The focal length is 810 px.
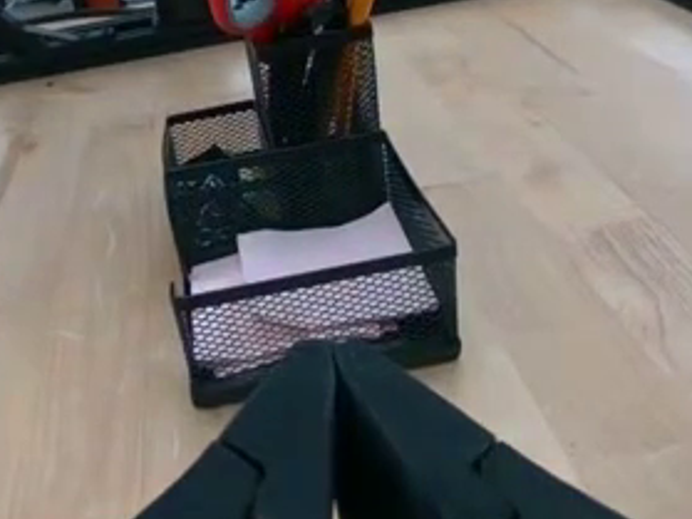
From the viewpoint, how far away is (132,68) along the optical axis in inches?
25.64

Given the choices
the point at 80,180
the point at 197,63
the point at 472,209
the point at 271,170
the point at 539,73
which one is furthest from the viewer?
the point at 197,63

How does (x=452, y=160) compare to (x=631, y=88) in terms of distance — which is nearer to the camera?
(x=452, y=160)

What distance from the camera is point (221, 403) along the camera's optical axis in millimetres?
308

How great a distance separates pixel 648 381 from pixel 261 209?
17.9 cm

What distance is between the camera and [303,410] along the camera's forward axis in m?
0.081

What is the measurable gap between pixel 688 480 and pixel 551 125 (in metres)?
0.262

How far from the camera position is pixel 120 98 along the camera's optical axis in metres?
0.599

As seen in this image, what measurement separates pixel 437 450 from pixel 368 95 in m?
0.308

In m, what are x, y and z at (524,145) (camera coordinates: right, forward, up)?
(0.099, 0.466, 0.065)

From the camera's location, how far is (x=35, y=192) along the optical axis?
1.572 feet

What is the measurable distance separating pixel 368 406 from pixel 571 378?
0.790 ft

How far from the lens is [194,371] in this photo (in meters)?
0.304

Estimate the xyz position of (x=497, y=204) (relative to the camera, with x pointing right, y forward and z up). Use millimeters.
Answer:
(75, 415, 28)

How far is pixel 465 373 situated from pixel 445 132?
0.214 m

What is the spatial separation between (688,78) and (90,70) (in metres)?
0.458

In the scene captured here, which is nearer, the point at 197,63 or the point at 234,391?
the point at 234,391

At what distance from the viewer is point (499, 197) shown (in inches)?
16.60

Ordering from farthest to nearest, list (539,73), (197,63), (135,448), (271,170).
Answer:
(197,63)
(539,73)
(271,170)
(135,448)

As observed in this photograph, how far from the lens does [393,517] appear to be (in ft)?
0.236

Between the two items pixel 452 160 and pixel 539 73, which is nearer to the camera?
pixel 452 160

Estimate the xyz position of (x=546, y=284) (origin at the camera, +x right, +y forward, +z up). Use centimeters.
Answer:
(8.5, 35.6, -1.0)

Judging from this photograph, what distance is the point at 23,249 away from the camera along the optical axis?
423 millimetres
